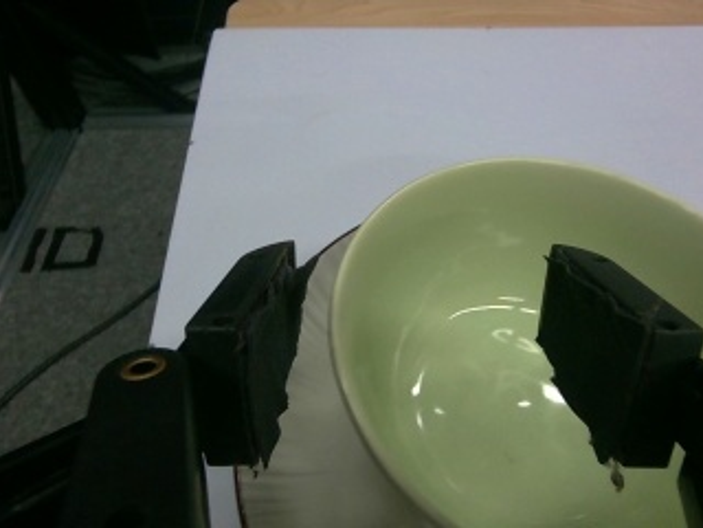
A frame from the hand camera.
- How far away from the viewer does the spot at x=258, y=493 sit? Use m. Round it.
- 0.14 m.
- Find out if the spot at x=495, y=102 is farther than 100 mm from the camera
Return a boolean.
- True
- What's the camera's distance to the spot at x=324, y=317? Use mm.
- 180 mm.
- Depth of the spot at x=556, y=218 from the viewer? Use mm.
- 157 mm.
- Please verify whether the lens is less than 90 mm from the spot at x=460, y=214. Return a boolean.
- False
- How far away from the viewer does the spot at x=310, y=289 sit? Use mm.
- 178 mm.
